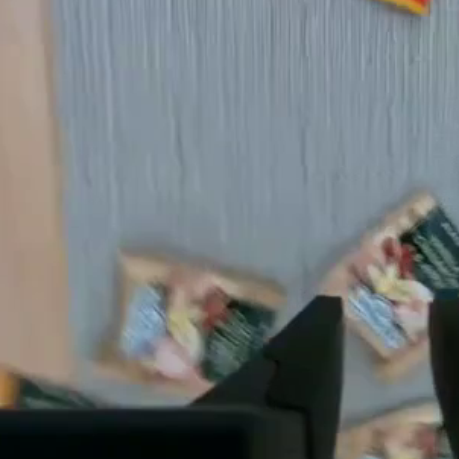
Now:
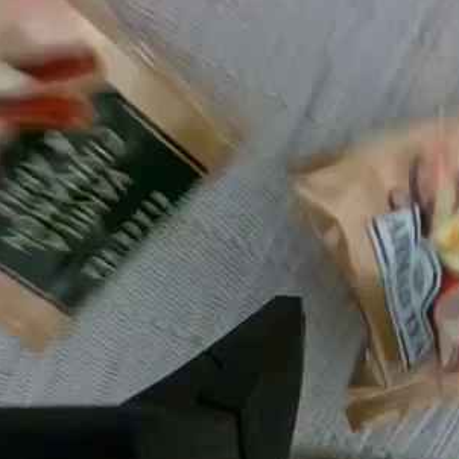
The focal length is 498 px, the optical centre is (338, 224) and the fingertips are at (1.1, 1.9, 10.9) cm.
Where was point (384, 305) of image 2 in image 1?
[370, 330]
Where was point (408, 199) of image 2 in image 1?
[357, 282]
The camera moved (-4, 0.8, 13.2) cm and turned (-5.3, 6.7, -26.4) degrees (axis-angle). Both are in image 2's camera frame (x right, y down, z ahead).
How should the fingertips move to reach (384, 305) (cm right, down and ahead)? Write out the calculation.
Same point in image 1: (370, 330)
Lens distortion: small
Without the rotation = (370, 330) rotated by (5.3, -6.7, 26.4) degrees = (274, 275)
Shift in x = 274 − 384 = -110 px
Pixels from centre = 274 − 338 = -64 px
Depth = (focal length × move right − pixels from centre × move ahead) / shift = (498 × (-4) − (-64) × 13.2) / (-110) = (-1992 − (-844.8)) / (-110) = -1147.2 / (-110) = 10.4 cm
Right of the camera = (x − centre x) × depth / focal length = (384 − 338) × 10.4 / 498 = 1.0 cm
Down from the camera = (y − centre y) × depth / focal length = (305 − 224) × 10.4 / 498 = 1.7 cm
From the fingertips = (right, down, depth) − fingertips = (1.0, 1.7, 10.4) − (1.1, 1.9, 10.9) = (-0.1, -0.2, -0.5) cm
Between the fingers? yes
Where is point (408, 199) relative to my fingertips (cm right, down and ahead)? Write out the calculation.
Same point in image 1: (357, 282)
Lens distortion: small
Without the rotation = (357, 282) rotated by (5.3, -6.7, 26.4) degrees = (283, 227)
Shift in x = 283 − 408 = -125 px
Pixels from centre = 283 − 338 = -55 px
Depth = (focal length × move right − pixels from centre × move ahead) / shift = (498 × (-4) − (-55) × 13.2) / (-125) = (-1992 − (-726)) / (-125) = -1266 / (-125) = 10.1 cm
Right of the camera = (x − centre x) × depth / focal length = (408 − 338) × 10.1 / 498 = 1.4 cm
Down from the camera = (y − centre y) × depth / focal length = (199 − 224) × 10.1 / 498 = -0.5 cm
From the fingertips = (right, down, depth) − fingertips = (1.4, -0.5, 10.1) − (1.1, 1.9, 10.9) = (0.3, -2.4, -0.8) cm
Between the fingers? no
